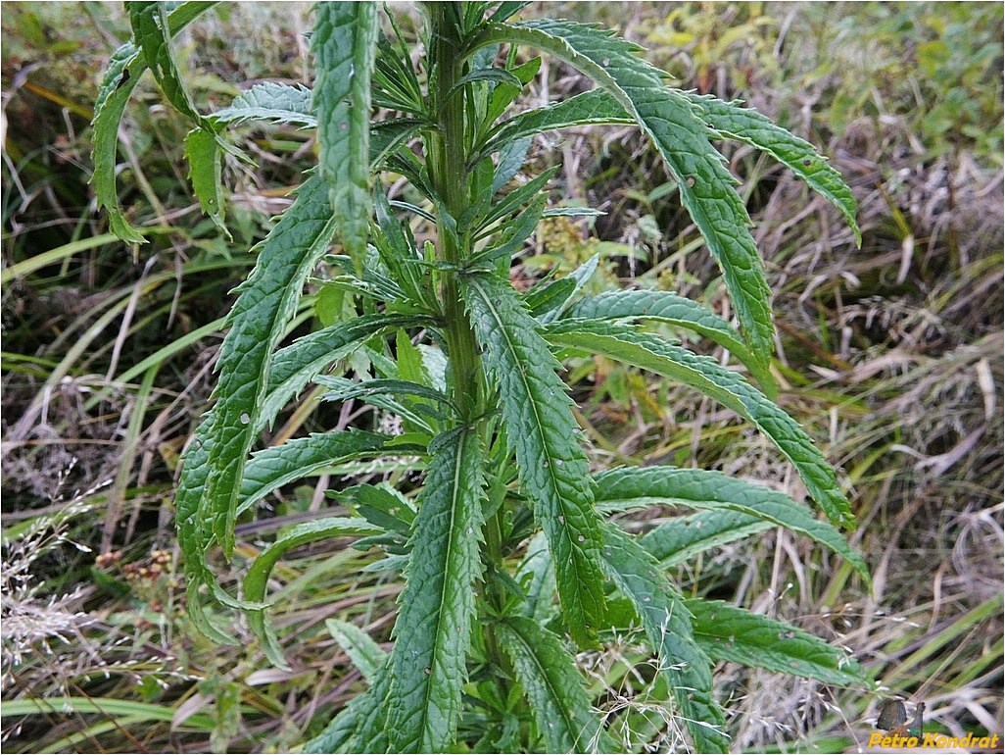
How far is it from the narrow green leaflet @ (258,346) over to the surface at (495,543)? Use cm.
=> roughly 13.0 cm
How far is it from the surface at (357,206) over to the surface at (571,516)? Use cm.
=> roughly 10.5 cm
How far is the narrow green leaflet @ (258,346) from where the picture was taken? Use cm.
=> 25.4 cm.
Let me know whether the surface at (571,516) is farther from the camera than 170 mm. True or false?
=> True.
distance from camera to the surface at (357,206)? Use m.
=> That's 0.217 m.
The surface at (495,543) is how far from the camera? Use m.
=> Approximately 0.353 m.
